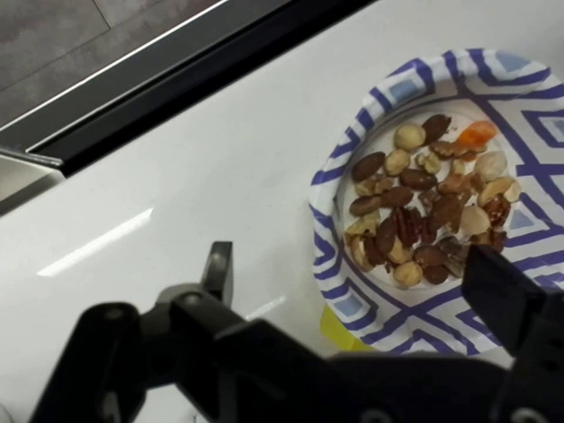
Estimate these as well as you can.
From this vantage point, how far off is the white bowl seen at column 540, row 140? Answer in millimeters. 226 mm
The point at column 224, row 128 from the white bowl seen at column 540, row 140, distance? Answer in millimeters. 161 mm
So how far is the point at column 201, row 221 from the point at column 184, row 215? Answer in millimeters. 9 mm
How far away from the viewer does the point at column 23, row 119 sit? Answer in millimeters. 241 mm
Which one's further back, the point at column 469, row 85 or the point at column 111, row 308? The point at column 469, row 85
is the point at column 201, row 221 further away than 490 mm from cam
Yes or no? No
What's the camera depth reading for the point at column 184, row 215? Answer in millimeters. 220 mm
